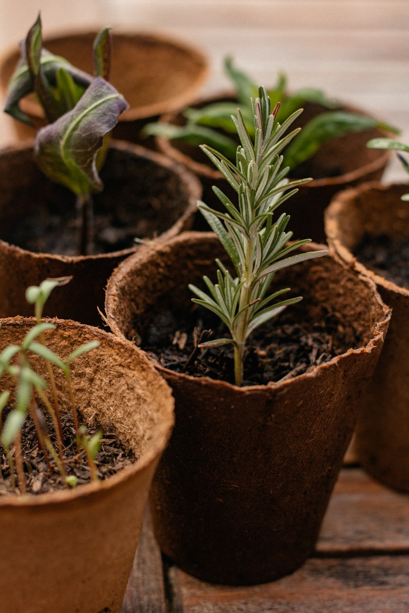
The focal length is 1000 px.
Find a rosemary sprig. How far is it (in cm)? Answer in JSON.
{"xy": [252, 229], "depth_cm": 27.2}
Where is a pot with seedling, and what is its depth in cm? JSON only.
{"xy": [234, 371], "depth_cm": 29.9}
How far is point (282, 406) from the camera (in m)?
0.26
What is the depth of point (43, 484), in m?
0.26
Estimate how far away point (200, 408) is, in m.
0.27
